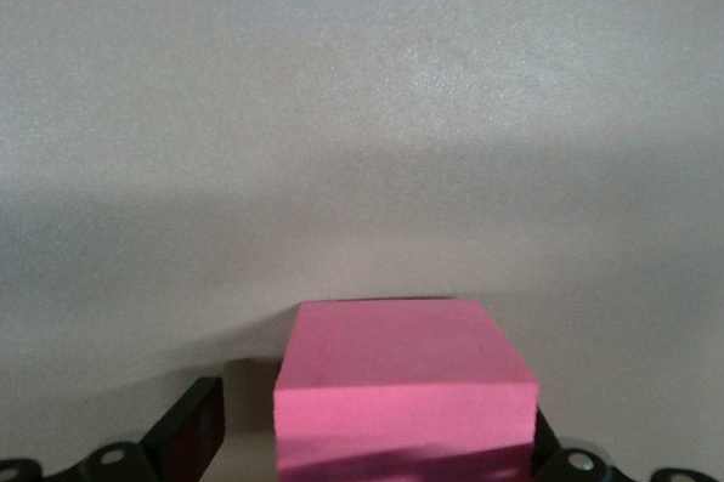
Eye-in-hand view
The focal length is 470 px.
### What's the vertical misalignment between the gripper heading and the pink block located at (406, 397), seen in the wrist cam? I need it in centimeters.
Up 2.7 cm.

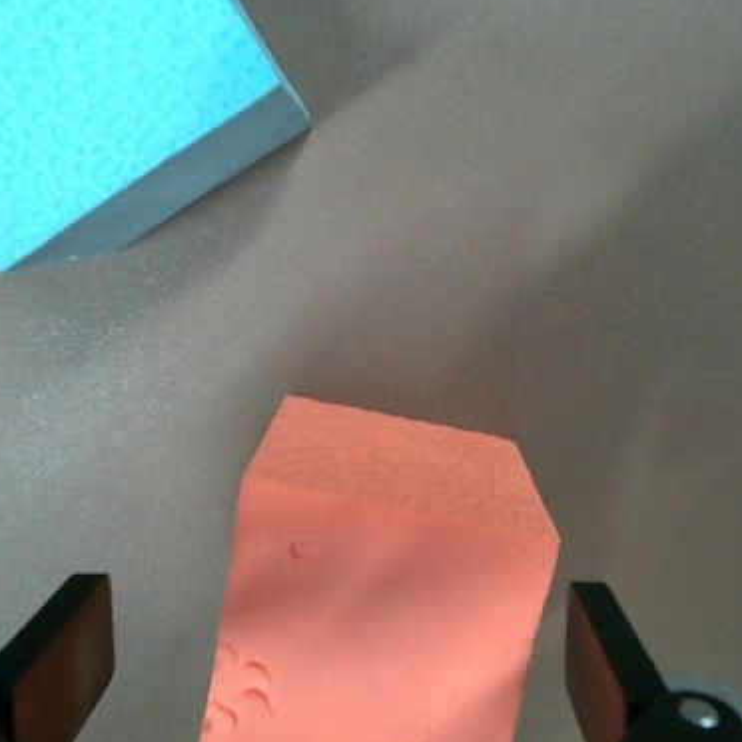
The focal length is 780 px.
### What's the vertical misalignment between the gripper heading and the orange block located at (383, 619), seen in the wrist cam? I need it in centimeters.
Up 1.1 cm.

